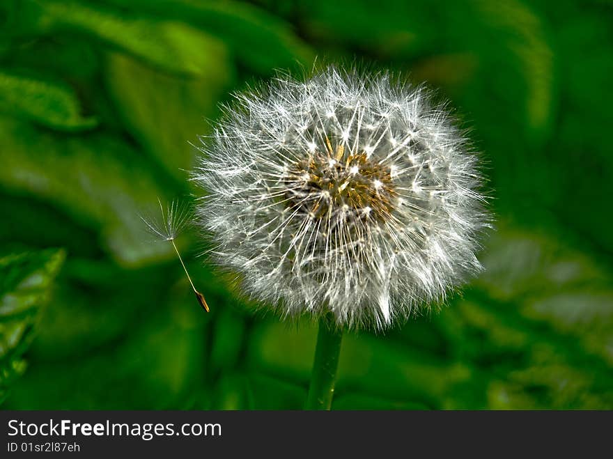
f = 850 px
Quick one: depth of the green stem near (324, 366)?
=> The camera is 13.2 centimetres from the green stem near (324, 366).
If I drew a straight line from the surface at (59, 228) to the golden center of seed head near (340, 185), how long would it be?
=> About 8.3 centimetres.
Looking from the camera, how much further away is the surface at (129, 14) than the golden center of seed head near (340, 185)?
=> Roughly 6.0 centimetres.
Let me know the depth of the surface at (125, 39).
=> Around 18.6 centimetres.
